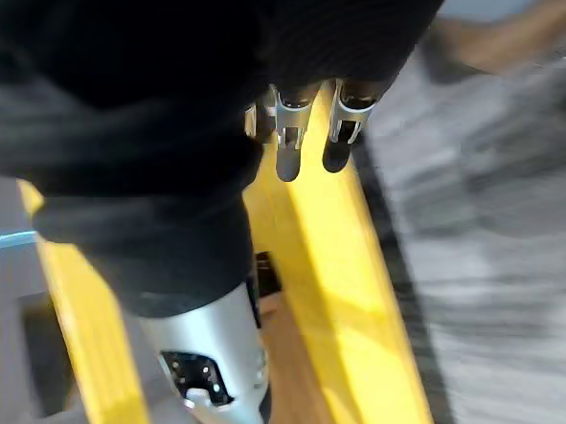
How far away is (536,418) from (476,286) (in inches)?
11.11

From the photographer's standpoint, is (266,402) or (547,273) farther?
(547,273)

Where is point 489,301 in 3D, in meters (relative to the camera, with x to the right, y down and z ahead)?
(0.420, 0.184, 0.601)

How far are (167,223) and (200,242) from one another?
0.034 feet

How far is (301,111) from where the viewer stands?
127mm

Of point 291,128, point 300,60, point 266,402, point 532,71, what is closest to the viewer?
point 300,60

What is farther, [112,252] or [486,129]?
[486,129]

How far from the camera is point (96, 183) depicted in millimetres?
56

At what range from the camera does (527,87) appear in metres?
0.500

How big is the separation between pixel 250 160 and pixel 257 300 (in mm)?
51

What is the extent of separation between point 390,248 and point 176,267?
73.7 centimetres

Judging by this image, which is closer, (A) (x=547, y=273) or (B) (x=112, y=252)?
(B) (x=112, y=252)

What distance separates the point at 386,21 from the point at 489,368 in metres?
0.794

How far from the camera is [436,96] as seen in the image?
597 millimetres

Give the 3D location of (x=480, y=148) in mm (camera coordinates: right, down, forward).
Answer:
(366, -117, 562)

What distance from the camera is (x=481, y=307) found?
613mm

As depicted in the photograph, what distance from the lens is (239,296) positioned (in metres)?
0.084

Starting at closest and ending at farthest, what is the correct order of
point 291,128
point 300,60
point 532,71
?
point 300,60, point 291,128, point 532,71

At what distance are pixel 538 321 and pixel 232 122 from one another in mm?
721

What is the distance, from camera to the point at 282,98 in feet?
0.394

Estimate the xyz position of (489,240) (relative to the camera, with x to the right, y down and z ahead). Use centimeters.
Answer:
(40.2, 5.7, 58.1)

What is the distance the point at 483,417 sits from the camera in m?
0.645

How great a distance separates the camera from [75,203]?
2.29 inches
